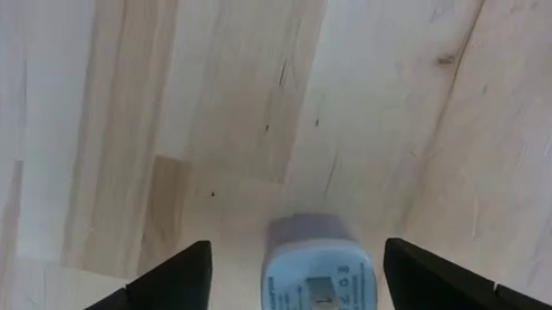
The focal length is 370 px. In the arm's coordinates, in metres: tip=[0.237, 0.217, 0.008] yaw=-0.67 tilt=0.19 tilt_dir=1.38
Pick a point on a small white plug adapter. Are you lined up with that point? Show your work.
Small white plug adapter: at (316, 292)
Going straight down, the gripper lands at: (307, 258)
Error right in the picture ≈ 0.003 m
Error up in the picture ≈ -0.004 m
Picture right, in the arm's axes = (cos(yaw), sin(yaw)) = (cos(-0.67), sin(-0.67)) = (0.784, -0.621)
Picture up, in the arm's axes = (-sin(yaw), cos(yaw)) = (0.621, 0.784)
Move = error right × picture right + error up × picture up = 0.003 × (0.784, -0.621) + (-0.004) × (0.621, 0.784) = (0.000, -0.005) m
Goal = tip + move = (0.237, 0.217) + (0.000, -0.005) = (0.237, 0.212) m
Length of the move = √(0.000² + (-0.005)²) = 0.005 m
Lined up (within 0.02 m)? 0.005 < 0.02, so yes
